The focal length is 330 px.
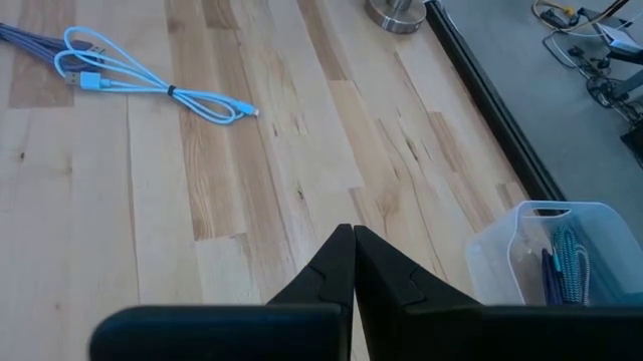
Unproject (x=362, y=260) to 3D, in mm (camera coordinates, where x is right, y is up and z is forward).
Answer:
(10, -20, 83)

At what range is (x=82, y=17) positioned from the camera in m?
0.346

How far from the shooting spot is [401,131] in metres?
0.406

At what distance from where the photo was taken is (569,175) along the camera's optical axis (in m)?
1.897

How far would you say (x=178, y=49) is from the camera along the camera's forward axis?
0.364m

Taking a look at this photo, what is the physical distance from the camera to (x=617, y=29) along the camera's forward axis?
277.0cm

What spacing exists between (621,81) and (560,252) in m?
3.163

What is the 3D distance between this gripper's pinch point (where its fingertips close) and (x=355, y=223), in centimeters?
22.0

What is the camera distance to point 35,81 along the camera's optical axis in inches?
11.68

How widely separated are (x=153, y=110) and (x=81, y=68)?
72 mm

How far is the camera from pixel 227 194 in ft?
0.989

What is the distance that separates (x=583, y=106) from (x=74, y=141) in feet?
9.683

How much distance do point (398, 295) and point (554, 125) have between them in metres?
2.554

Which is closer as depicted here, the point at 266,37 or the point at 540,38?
the point at 266,37

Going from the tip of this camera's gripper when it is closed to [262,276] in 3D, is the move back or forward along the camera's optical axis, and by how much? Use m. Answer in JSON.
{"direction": "forward", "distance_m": 0.167}

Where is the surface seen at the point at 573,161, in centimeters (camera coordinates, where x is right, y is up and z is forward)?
(152.7, 12.5, 197.4)

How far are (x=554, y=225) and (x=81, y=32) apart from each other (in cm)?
53.5

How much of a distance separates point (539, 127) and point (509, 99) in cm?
25.0

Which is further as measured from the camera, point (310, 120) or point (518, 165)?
point (518, 165)

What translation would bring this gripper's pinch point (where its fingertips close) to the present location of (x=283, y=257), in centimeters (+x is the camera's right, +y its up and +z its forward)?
(-4.5, -4.8, 18.0)

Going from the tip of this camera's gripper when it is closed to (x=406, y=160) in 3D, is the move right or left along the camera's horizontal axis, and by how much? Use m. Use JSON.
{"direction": "right", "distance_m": 0.089}

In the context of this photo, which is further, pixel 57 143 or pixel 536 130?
pixel 536 130

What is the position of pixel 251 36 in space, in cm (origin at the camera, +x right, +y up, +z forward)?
(-8.8, 18.3, 40.8)

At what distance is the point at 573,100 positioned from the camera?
2.320 metres

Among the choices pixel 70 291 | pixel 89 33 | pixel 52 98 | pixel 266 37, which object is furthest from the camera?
pixel 266 37

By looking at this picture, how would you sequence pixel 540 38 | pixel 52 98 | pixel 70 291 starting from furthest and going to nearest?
pixel 540 38 > pixel 52 98 > pixel 70 291

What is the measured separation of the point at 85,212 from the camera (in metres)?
0.259
